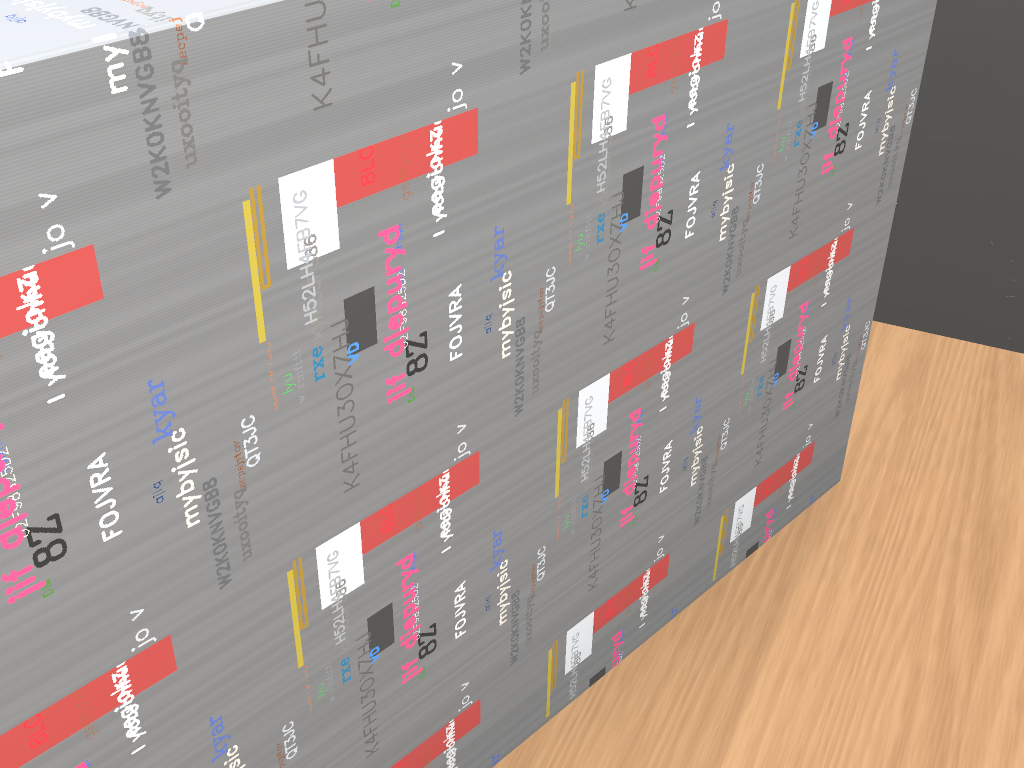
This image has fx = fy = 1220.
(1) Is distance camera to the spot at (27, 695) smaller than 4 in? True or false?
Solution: False.
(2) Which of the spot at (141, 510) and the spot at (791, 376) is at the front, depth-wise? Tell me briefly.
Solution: The spot at (141, 510), it seems.
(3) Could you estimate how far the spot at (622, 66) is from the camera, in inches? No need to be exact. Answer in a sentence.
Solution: It's 9 in away.
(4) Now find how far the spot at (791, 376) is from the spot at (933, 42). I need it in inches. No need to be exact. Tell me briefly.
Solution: About 15 in.
